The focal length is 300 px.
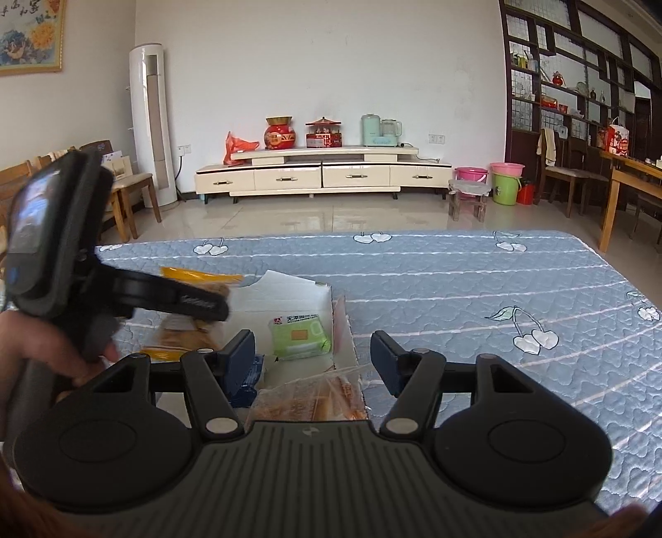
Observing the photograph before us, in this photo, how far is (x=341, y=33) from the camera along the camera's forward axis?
211.1cm

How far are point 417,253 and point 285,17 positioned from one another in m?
2.68

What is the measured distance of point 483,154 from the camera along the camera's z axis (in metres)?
2.48

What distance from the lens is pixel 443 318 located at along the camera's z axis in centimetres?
34.1

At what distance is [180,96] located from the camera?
240.8 centimetres

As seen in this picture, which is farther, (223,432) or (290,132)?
(290,132)

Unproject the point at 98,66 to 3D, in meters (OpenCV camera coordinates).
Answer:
(-1.867, -1.696, 1.726)

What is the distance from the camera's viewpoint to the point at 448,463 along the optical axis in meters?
0.04

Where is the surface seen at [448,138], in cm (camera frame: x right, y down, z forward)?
(119.7, -113.0, 245.4)

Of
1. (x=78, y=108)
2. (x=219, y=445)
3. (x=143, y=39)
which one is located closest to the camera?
(x=219, y=445)

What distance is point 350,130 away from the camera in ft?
8.24

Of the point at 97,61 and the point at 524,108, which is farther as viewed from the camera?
the point at 524,108

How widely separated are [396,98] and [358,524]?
9.264 feet

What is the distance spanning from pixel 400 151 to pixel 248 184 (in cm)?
131.0

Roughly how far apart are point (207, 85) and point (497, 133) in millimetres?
2730

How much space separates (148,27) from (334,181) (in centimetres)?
251.3

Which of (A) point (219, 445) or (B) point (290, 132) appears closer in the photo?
(A) point (219, 445)

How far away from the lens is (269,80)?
234.2 centimetres

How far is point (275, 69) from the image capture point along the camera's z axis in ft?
7.53

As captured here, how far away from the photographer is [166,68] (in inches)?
89.21

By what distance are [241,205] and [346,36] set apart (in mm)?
1767

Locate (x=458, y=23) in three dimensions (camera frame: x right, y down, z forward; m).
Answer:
(1.289, -2.164, 1.924)

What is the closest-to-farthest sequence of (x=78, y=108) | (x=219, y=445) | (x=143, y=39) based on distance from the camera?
(x=219, y=445)
(x=78, y=108)
(x=143, y=39)
